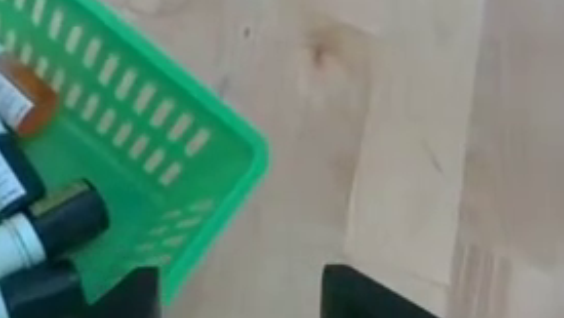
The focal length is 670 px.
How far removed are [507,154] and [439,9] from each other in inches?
2.80

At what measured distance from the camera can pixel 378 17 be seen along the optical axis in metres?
0.298

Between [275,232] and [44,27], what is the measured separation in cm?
11.0

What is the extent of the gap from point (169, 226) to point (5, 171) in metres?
0.054

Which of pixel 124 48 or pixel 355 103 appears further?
pixel 355 103

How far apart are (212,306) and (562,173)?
171 mm

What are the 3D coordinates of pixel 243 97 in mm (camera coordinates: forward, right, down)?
(259, -16, -24)

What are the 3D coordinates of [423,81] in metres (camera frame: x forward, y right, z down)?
(0.296, 0.058, -0.033)

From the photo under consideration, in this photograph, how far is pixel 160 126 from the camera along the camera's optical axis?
202mm

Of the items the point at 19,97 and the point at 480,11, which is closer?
the point at 19,97

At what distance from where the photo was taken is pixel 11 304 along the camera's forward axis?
0.183 m

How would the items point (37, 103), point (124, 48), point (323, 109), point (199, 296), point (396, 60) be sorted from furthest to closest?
point (396, 60) > point (323, 109) > point (199, 296) > point (37, 103) > point (124, 48)

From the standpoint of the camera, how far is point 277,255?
0.244 meters

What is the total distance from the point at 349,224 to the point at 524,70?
12.1 centimetres

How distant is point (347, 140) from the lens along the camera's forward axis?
27.1cm

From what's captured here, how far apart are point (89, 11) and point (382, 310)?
5.07 inches

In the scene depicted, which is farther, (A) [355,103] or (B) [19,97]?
(A) [355,103]

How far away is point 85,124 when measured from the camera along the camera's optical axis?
22.3 cm

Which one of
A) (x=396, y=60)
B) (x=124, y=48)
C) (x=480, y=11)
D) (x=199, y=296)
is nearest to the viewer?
(x=124, y=48)

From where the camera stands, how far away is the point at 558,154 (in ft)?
1.023

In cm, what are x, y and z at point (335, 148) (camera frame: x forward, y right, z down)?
(26.8, 2.0, -0.4)

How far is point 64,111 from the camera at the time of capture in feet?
0.729

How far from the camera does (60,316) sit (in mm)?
193
